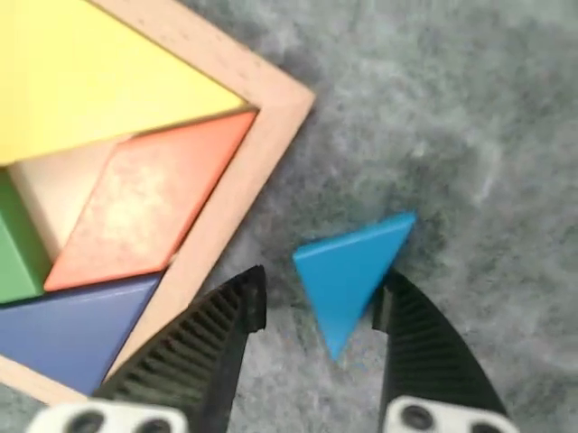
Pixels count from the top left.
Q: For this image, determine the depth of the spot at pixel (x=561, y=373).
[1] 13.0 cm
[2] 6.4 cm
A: [1] 13.0 cm
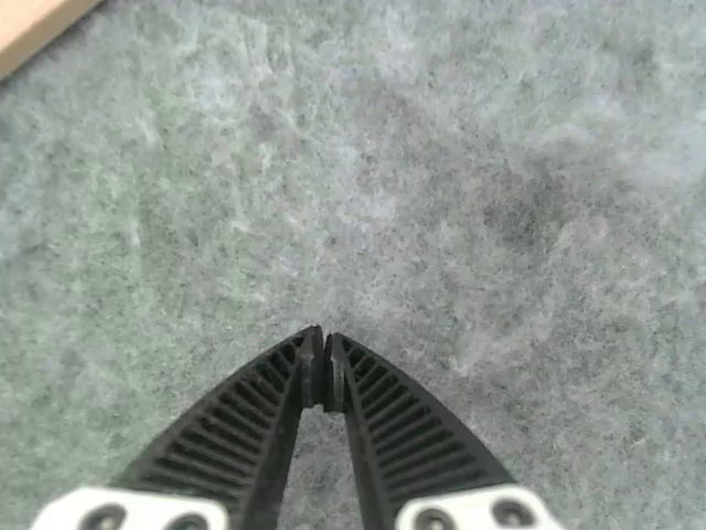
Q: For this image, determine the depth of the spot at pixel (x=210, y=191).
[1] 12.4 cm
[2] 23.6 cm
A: [1] 12.4 cm
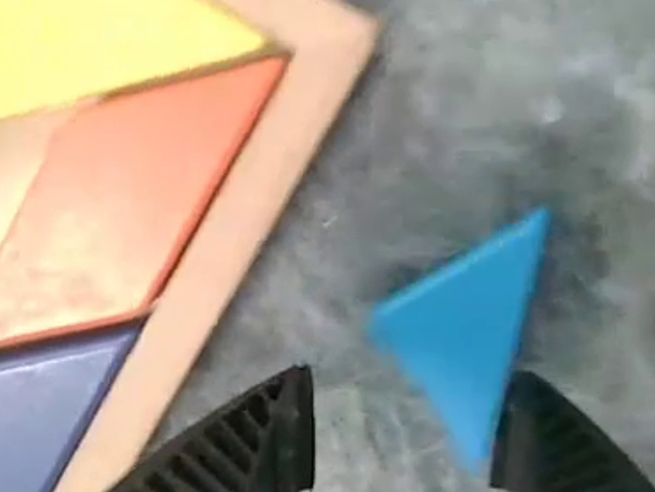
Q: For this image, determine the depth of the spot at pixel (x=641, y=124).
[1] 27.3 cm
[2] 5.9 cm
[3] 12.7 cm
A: [3] 12.7 cm
